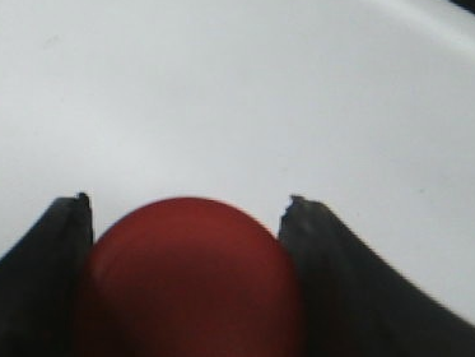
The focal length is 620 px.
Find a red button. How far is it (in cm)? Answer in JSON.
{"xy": [190, 320], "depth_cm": 9.9}
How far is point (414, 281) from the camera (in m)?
0.191
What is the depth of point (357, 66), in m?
0.213
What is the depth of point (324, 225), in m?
0.106
